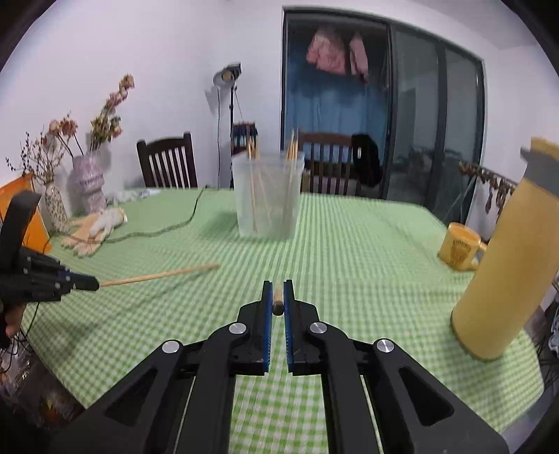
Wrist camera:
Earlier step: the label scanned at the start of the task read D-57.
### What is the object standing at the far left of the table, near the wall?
It is a vase holding flowers.

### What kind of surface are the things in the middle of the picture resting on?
A table with a green patterned cloth

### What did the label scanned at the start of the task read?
D-57

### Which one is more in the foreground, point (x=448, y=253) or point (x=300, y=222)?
point (x=448, y=253)

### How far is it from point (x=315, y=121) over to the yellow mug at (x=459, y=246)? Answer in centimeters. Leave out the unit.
298.5

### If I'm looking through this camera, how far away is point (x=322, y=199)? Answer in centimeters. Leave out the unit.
72.1

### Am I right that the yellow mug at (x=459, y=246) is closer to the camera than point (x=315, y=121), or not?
Yes

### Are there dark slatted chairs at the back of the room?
Yes, there are.

